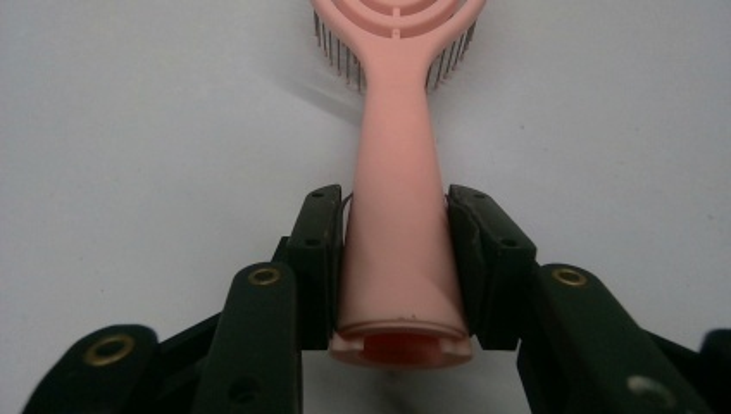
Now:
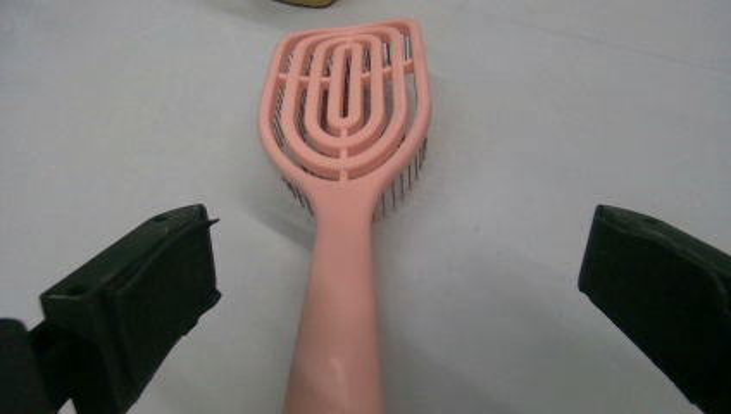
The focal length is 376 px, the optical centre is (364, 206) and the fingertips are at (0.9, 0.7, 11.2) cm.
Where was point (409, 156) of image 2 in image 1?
[462, 27]
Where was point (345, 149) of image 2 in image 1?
[398, 8]
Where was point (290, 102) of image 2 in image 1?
out of view
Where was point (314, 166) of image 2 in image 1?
[366, 21]
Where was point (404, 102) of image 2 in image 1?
out of view
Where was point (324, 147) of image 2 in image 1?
[377, 4]
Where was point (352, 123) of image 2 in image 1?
out of view
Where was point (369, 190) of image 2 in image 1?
[424, 49]
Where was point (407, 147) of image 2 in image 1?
[462, 17]
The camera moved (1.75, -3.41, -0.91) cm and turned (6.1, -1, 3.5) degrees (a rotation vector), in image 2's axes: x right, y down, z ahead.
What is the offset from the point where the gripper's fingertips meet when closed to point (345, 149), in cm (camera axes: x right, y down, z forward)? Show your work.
Match in image 1: (398, 8)
Lens distortion: small
With the camera's turn undone = (398, 8) rotated by (-6.1, 1, -3.5) degrees = (392, 55)
Parallax in y = 55 − 149 = -94 px
Pixels from centre = 55 − 206 = -151 px
Depth = (focal length × move down − pixels from centre × move ahead) / parallax = (376 × (-3.41) − (-151) × (-0.91)) / (-94) = (-1282.16 − 137.41) / (-94) = -1419.57 / (-94) = 15.1 cm
Right of the camera = (x − centre x) × depth / focal length = (345 − 364) × 15.1 / 376 = -0.8 cm
Down from the camera = (y − centre y) × depth / focal length = (149 − 206) × 15.1 / 376 = -2.3 cm
Offset = (right, down, depth) − fingertips = (-0.8, -2.3, 15.1) − (0.9, 0.7, 11.2) = (-1.7, -3.0, 3.9) cm
Would closing now pinch that exact spot? no
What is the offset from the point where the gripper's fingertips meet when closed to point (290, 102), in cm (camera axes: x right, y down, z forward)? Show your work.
Match in image 1: out of view, so can't triangulate
Depth by eye ≈ 16.1 cm
Right of the camera = (x − centre x) × depth / focal length = (290 − 364) × 16.1 / 376 = -3.2 cm
Down from the camera = (y − centre y) × depth / focal length = (102 − 206) × 16.1 / 376 = -4.5 cm
Offset = (right, down, depth) − fingertips = (-3.2, -4.5, 16.1) − (0.9, 0.7, 11.2) = (-4.1, -5.2, 4.9) cm
Would closing now pinch that exact spot? no
